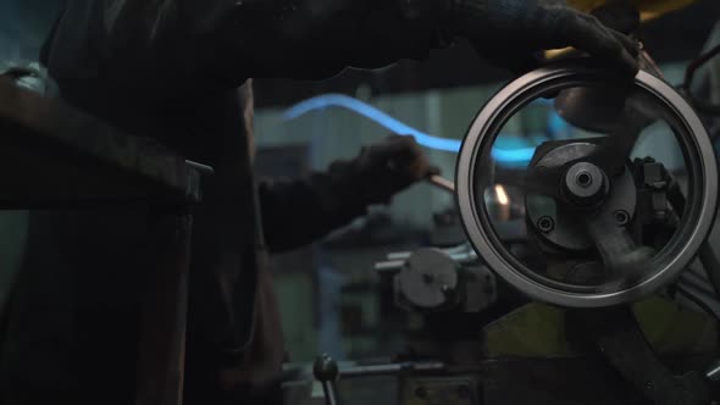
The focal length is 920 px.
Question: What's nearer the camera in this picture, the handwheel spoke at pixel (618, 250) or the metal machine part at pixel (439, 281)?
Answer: The handwheel spoke

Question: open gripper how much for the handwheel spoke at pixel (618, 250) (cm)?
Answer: Approximately 3.9 centimeters

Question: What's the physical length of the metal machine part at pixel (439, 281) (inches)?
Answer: Approximately 6.3 inches

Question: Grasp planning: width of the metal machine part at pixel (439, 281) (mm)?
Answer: Approximately 82 millimeters

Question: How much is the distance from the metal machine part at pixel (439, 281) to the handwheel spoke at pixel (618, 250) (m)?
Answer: Approximately 0.289 meters

